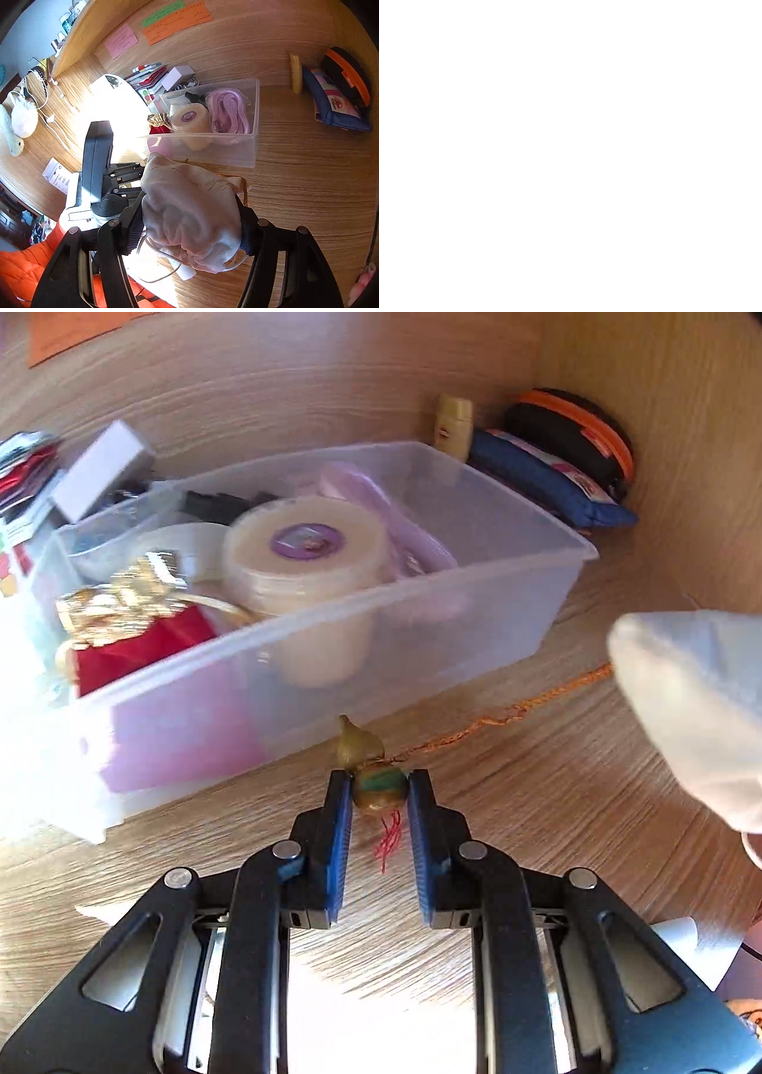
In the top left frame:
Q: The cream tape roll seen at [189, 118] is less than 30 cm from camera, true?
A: yes
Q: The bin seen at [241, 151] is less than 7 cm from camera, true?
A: no
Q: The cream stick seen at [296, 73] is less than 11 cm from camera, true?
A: no
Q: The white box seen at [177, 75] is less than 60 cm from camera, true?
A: yes
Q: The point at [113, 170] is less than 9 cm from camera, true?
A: no
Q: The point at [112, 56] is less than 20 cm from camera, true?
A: no
